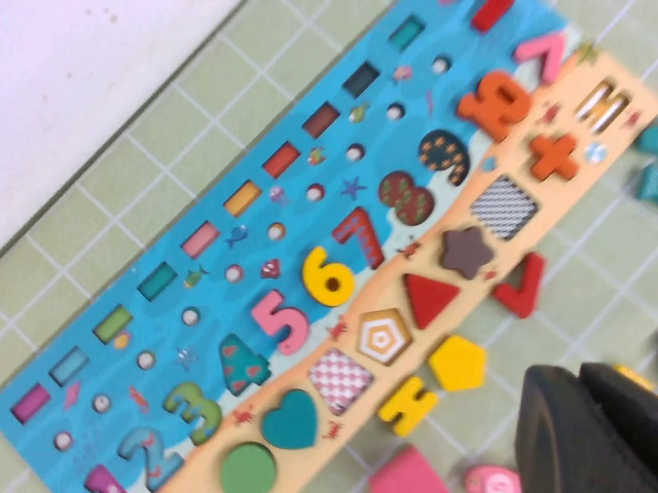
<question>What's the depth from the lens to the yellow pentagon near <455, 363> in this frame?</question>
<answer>The depth is 40.4 centimeters.</answer>
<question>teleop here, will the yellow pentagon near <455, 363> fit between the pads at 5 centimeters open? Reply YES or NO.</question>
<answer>YES.</answer>
